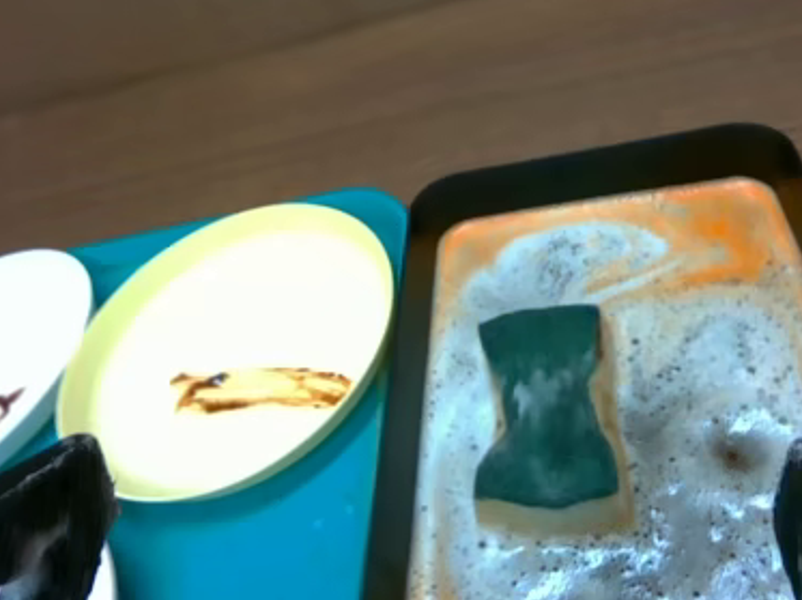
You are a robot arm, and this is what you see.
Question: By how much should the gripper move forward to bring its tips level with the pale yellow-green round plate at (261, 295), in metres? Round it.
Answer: 0.28 m

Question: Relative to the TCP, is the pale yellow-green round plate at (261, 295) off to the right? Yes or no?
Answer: No

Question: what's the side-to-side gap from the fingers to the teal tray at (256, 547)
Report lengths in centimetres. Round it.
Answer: 8 cm left

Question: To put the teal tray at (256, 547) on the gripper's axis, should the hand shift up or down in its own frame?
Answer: Down

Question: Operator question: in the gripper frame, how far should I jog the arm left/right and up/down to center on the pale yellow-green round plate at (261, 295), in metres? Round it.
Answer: 0.10 m left, 0.14 m down

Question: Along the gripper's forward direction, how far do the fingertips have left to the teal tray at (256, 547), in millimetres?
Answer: 136 mm

